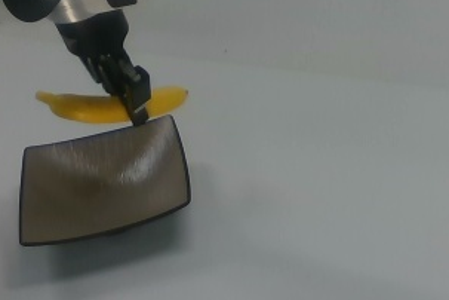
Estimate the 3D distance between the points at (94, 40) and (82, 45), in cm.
1.5
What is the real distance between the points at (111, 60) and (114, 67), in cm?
0.9
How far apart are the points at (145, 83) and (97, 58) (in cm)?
6.8
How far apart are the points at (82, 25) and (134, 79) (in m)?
0.08
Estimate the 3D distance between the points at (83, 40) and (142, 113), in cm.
13.8
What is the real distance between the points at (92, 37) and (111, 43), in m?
0.02
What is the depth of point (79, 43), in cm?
98.8
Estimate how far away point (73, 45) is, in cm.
99.4
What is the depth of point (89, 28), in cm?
97.5
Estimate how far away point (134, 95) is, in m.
1.02
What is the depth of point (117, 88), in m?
1.05
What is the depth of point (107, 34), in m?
0.99
